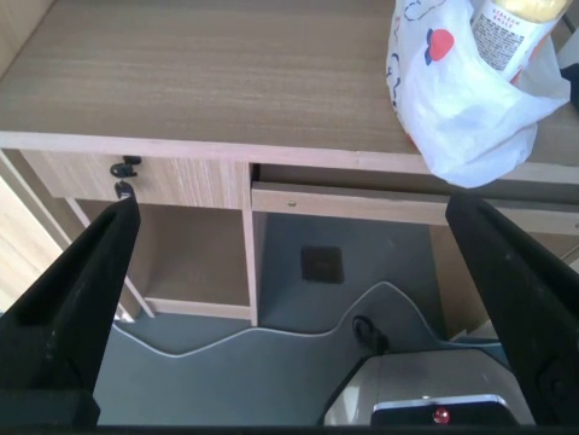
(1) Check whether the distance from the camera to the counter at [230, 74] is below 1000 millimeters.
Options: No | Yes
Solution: Yes
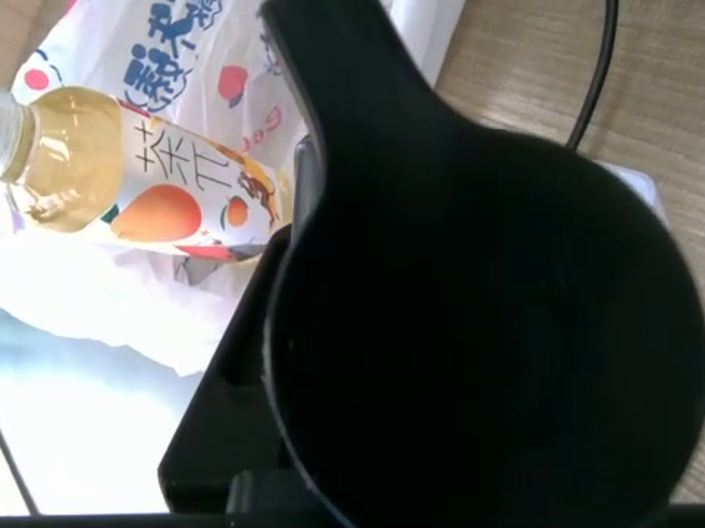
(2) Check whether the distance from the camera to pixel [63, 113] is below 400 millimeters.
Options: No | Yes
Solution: Yes
